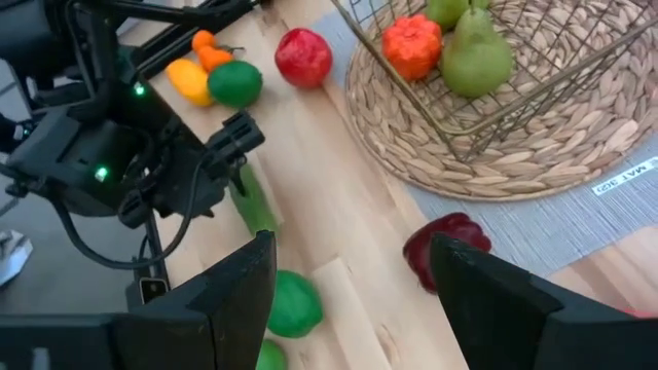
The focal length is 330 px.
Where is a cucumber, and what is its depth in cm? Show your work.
Location: (252, 205)
Edge pixels: (237, 210), (266, 196)
Size in pixels = sqrt((266 - 237)^2 + (210 - 196)^2) = 32 px
Actual size ≈ 4.3 cm
Depth = focal length * actual size / size in pixels = 330 * 4.3 / 32 = 44.3 cm
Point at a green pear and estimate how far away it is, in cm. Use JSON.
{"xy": [444, 15], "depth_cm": 42.7}
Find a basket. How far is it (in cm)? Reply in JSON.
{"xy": [568, 16], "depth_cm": 40.9}
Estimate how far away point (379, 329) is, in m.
0.37
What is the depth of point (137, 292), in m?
0.43
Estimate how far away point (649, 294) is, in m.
0.31
